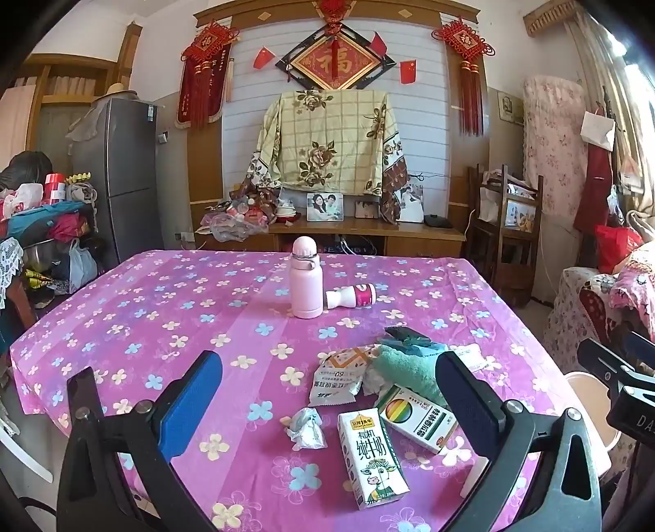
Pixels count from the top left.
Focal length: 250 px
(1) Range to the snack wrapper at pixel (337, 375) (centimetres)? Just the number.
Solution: 34.5
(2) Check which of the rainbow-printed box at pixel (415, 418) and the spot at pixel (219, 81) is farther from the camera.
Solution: spot at pixel (219, 81)
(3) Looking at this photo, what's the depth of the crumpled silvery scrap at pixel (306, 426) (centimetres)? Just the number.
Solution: 25.1
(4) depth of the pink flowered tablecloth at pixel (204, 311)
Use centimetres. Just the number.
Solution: 54.3
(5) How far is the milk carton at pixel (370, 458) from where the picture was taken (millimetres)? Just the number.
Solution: 207
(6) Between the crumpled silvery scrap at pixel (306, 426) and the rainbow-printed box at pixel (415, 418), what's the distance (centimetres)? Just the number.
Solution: 13.0
